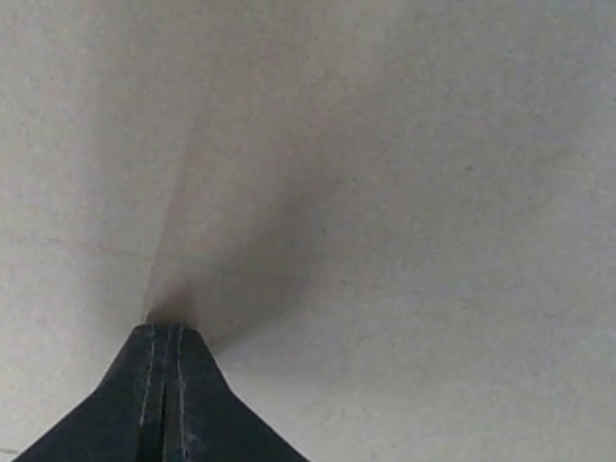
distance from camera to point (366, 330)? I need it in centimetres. Looks like 14.4 centimetres.
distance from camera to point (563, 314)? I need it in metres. It's about 0.140 metres away.
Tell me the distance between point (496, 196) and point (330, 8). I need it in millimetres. About 40 millimetres apart.
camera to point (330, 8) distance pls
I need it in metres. Maybe 0.113 metres.
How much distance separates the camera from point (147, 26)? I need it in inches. 4.5 inches.
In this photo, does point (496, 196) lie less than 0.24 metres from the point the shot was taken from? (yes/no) Yes
